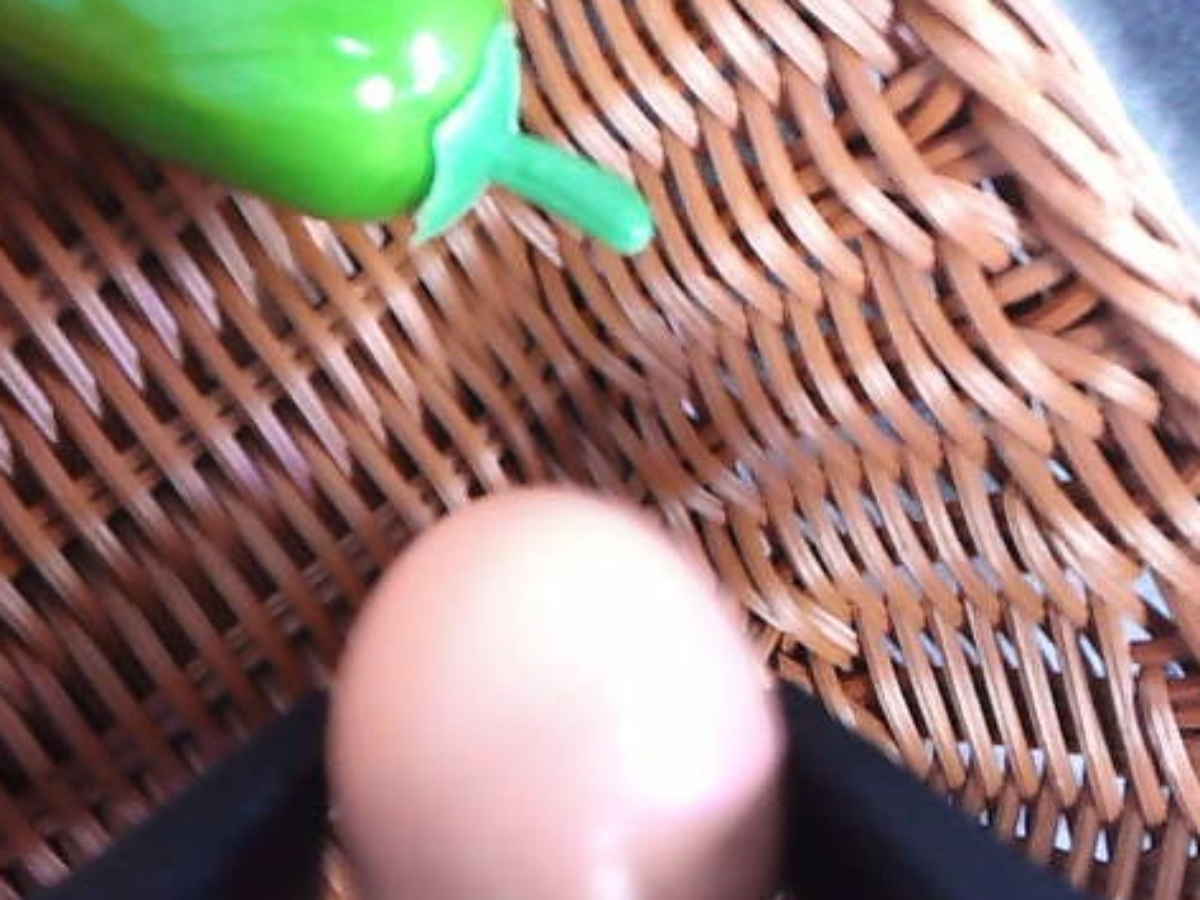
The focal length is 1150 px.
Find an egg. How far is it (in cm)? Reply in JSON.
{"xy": [555, 730], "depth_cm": 9.0}
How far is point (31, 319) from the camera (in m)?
0.125
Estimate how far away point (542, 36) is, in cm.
12.1
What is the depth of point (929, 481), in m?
0.129
